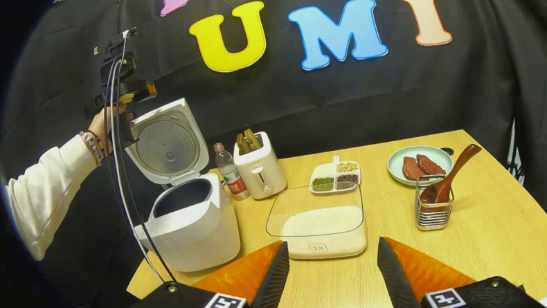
Q1. So is point (212,185) further from the camera than 300 mm, would you say? Reply YES or NO.
A1. YES.

Q2. Tell me the distance from the camera to point (239,167). Roughly is fine.
A2. 660 mm.

Q3. From the camera, how far is the toaster? Roughly is fine.
A3. 657 mm.

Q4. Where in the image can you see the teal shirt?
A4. I can't answer that: there isn't a teal shirt in the photo.

